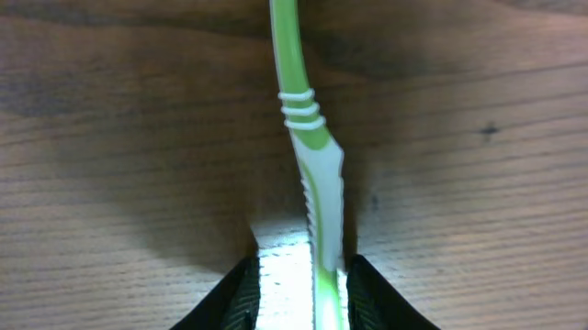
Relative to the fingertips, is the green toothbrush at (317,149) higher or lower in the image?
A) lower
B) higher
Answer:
B)
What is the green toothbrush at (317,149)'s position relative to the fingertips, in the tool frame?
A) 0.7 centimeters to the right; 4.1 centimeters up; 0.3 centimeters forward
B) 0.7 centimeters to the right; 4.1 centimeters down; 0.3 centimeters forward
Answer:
A)
